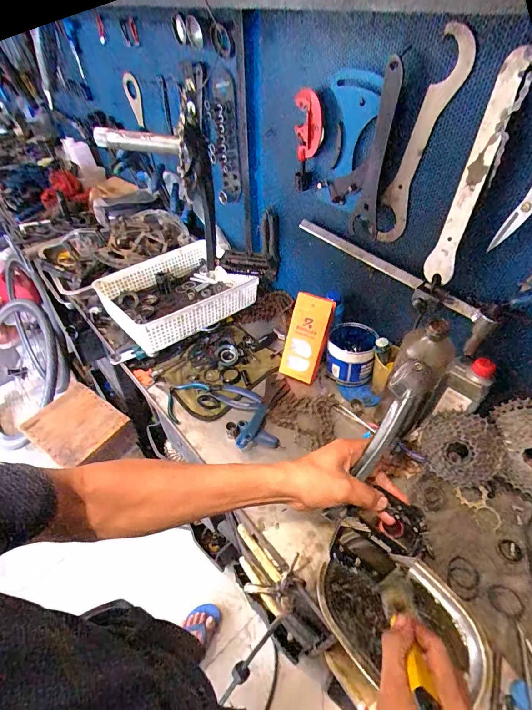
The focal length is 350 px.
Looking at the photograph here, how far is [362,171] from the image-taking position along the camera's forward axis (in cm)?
55.1

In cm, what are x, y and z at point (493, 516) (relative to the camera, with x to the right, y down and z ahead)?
(36.7, 26.1, 56.1)

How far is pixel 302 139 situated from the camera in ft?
1.920

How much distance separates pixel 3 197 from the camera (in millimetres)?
1359

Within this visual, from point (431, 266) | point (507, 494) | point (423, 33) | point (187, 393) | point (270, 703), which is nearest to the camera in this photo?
point (423, 33)

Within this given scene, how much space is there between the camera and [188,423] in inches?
27.38

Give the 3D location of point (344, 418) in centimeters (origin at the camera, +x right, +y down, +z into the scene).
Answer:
(15.5, 12.5, 68.2)

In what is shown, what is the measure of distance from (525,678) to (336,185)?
735 mm

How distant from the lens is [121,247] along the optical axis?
93.4 centimetres

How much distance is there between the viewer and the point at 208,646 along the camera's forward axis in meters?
1.081

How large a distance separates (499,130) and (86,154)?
1520mm

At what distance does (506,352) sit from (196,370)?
57.6 cm

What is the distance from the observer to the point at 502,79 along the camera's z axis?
377 millimetres

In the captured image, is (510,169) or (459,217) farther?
(459,217)

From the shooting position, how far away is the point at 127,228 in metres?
0.966

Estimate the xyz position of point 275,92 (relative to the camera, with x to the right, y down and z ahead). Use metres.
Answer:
(0.018, -0.474, 0.629)

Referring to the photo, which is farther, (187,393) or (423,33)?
(187,393)

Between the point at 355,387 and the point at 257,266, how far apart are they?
0.322 metres

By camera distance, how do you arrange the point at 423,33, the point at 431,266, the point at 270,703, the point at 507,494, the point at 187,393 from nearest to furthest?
the point at 423,33 → the point at 431,266 → the point at 507,494 → the point at 187,393 → the point at 270,703

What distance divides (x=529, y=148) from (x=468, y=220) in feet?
0.311

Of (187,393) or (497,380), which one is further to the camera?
(187,393)

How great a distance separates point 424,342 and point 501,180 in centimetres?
21.5

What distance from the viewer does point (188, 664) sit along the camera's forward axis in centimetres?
41.8
